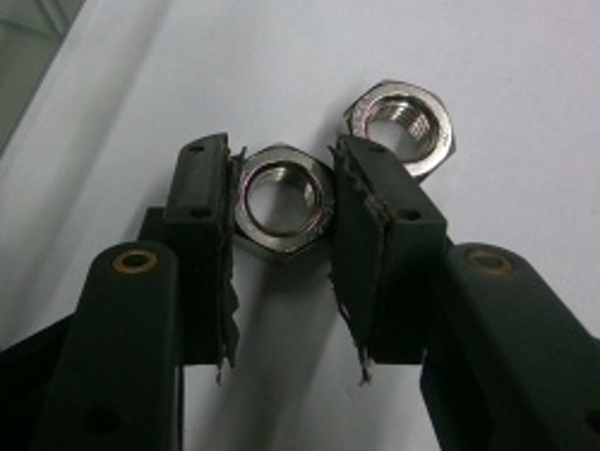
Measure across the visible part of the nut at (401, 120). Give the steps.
Actual size ≈ 2.1 cm
Opposite edges: (363, 94), (450, 154)
Size in the image = √((450 - 363)² + (154 - 94)²) = 106 px
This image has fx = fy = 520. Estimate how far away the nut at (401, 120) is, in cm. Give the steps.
Depth = focal length · actual size / size in the image = 520 · 2.1 / 106 = 10.3 cm
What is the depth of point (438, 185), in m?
0.11
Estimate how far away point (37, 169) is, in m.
0.11
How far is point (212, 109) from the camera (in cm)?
11.8
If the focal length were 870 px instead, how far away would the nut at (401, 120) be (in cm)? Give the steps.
Depth = focal length · actual size / size in the image = 870 · 2.1 / 106 = 17.2 cm
